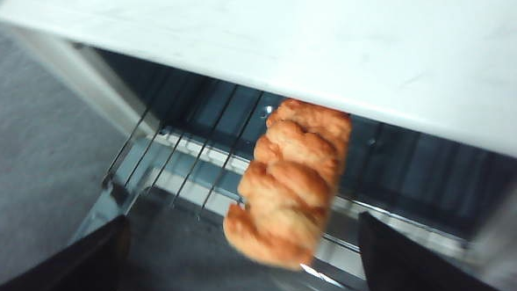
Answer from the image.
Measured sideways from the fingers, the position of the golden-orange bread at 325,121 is 4.7 centimetres right.
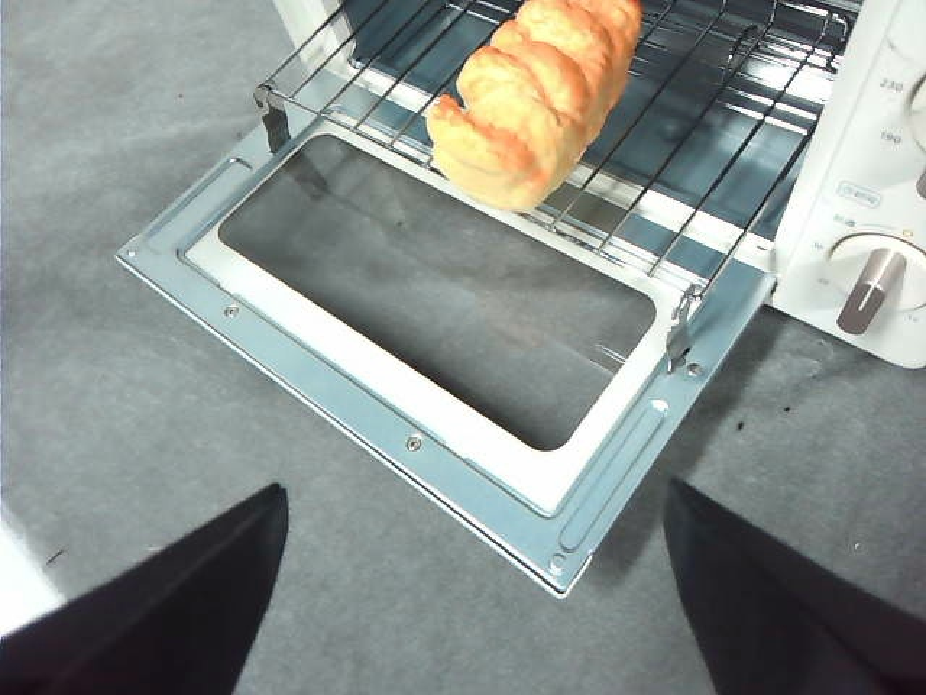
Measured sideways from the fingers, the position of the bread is 2.5 centimetres right.
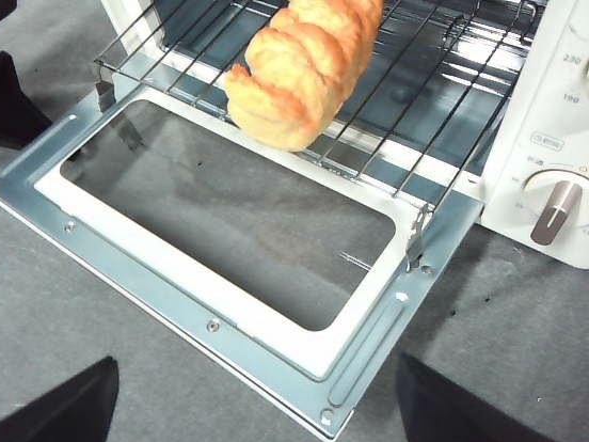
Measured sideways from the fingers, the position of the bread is 2.5 centimetres right.
